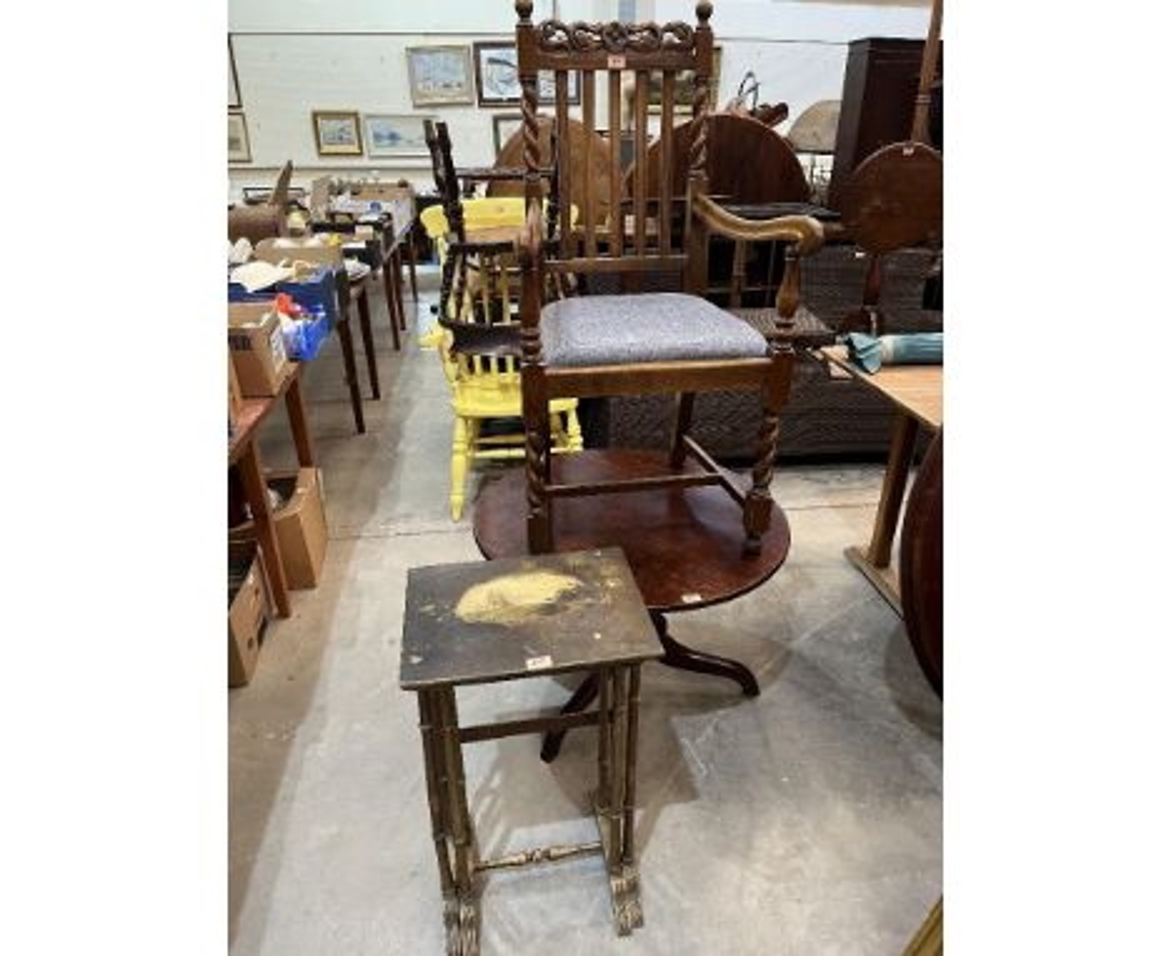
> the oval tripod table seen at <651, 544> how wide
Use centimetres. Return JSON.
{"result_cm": 79}
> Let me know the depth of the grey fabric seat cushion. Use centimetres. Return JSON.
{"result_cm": 197}
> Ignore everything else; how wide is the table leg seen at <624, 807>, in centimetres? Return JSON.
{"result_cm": 4}
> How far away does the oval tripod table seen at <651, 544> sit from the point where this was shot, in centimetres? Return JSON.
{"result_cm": 215}
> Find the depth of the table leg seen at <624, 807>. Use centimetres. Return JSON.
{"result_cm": 181}
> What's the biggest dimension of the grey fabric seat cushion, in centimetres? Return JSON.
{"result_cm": 49}
